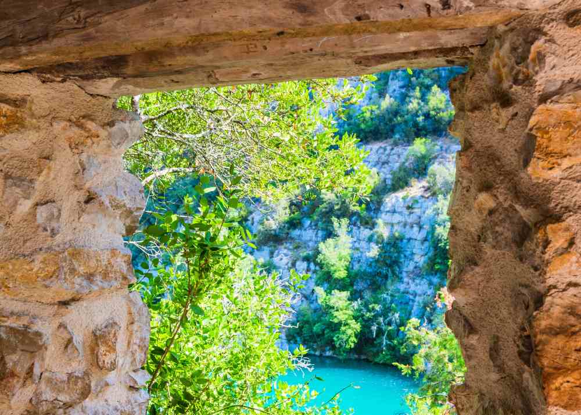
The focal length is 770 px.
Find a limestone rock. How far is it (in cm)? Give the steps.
Location: (60, 391)
Edges: (31, 402), (90, 380)
Apparent size = √((90 - 31)² + (402 - 380)²) = 63 px
Physical size ≈ 18.0 cm
Distance from the camera = focal length · physical size / apparent size = 770 · 18.0 / 63 = 220.0 cm
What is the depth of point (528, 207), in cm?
213.4
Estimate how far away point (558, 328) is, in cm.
211.9
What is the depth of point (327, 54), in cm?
216.1
